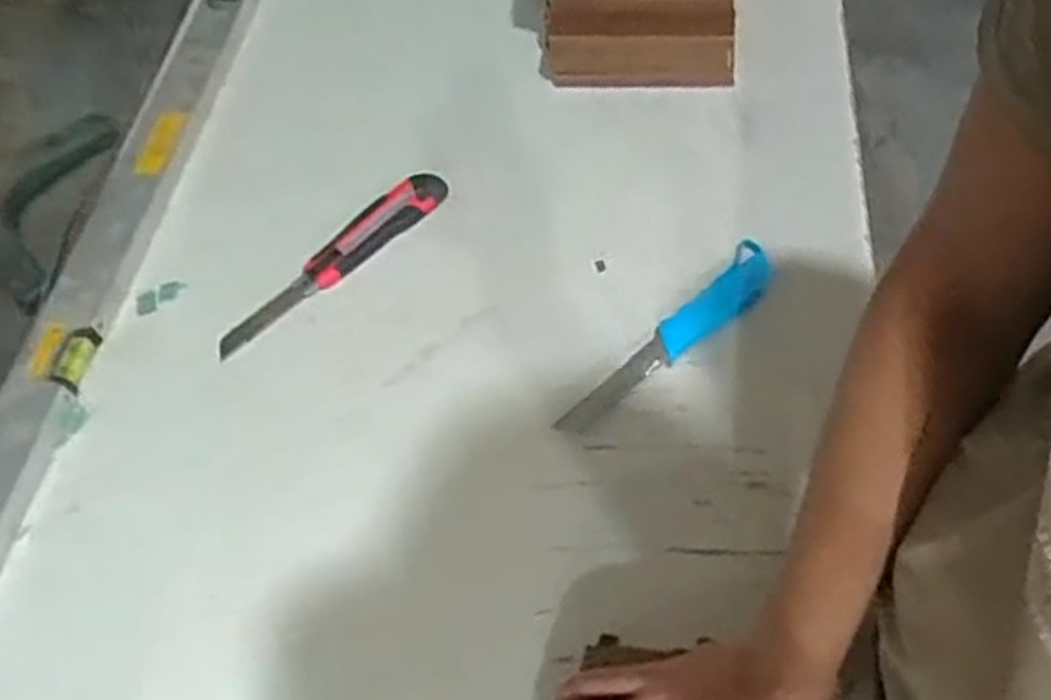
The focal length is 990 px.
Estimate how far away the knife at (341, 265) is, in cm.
83.4
